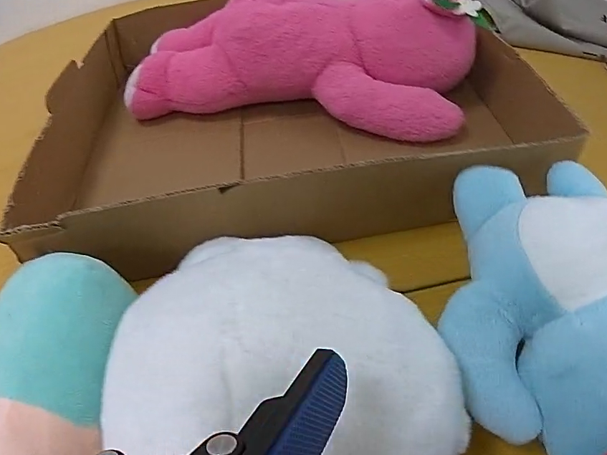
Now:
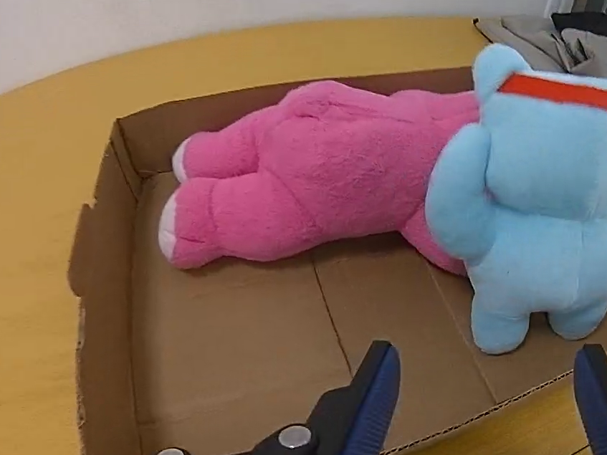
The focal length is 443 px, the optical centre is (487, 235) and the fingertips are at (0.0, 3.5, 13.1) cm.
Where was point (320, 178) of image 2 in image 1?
[245, 38]
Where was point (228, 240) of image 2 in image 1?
[174, 92]
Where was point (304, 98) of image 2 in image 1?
out of view
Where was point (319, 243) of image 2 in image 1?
[247, 102]
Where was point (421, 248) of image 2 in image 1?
[326, 103]
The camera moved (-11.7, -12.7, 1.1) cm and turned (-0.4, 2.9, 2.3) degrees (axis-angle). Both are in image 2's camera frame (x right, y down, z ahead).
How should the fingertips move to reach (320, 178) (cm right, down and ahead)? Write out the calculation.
Match in image 1: (245, 38)
Lens distortion: too large to triangulate
Depth by eye ≈ 29.9 cm
Right of the camera ≈ -11.9 cm
Down from the camera ≈ -4.1 cm
Offset = (right, down, depth) - fingertips = (-11.9, -4.1, 29.9) - (0.0, 3.5, 13.1) = (-11.9, -7.6, 16.8) cm
Between the fingers? no
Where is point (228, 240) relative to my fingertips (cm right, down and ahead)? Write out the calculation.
Match in image 1: (174, 92)
Lens distortion: too large to triangulate
Depth by eye ≈ 29.6 cm
Right of the camera ≈ -19.7 cm
Down from the camera ≈ 0.4 cm
Offset = (right, down, depth) - fingertips = (-19.7, 0.4, 29.6) - (0.0, 3.5, 13.1) = (-19.7, -3.1, 16.5) cm
Between the fingers? no
